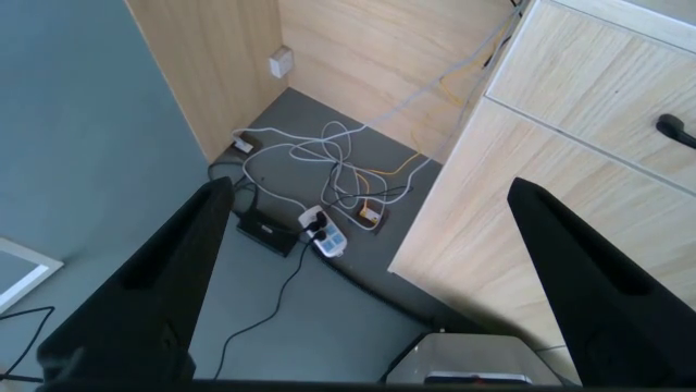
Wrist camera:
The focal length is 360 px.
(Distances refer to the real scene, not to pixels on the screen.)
[INFO] range the spot at pixel (384, 43) to the spot at pixel (599, 27): 74.2 cm.
[INFO] sensor-to-spot at pixel (599, 27) distance: 32.2 cm.
[INFO] the spot at pixel (202, 137) camera range: 109.8 cm.
[INFO] depth to the spot at pixel (126, 187): 114.6 cm.
[INFO] farther one between the spot at pixel (223, 147) and the spot at pixel (339, 290): The spot at pixel (223, 147).
